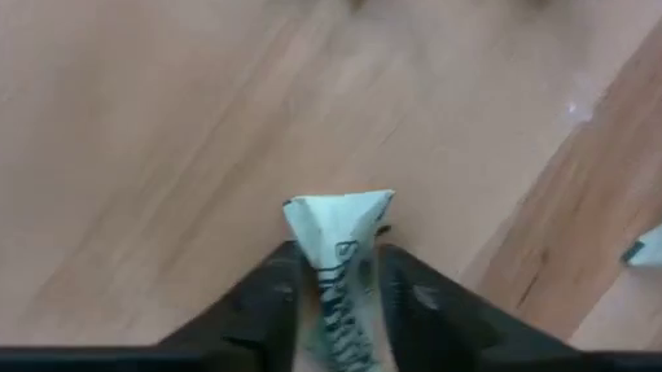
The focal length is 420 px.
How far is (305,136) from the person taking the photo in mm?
102

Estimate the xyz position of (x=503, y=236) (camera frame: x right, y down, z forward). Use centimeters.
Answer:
(4.8, 1.4, 11.9)

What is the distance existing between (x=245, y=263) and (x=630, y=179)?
0.11 m

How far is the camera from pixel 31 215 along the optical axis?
0.294 ft

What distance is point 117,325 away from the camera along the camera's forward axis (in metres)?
0.10

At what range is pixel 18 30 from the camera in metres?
0.09

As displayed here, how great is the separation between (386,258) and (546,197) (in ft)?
0.18

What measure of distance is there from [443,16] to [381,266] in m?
0.06

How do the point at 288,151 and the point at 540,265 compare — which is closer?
the point at 288,151

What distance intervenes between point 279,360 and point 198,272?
0.04 metres

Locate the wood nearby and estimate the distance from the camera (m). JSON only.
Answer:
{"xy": [595, 202], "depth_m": 0.125}

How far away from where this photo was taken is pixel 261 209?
10.2 cm

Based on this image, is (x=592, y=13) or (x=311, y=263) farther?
(x=592, y=13)

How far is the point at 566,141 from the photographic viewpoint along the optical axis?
0.392 ft

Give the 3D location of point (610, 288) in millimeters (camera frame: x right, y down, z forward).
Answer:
(84, 31, 130)

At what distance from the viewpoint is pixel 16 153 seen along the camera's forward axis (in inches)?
3.44

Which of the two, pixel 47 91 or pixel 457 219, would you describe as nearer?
pixel 47 91

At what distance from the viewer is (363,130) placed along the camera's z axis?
10.5 centimetres
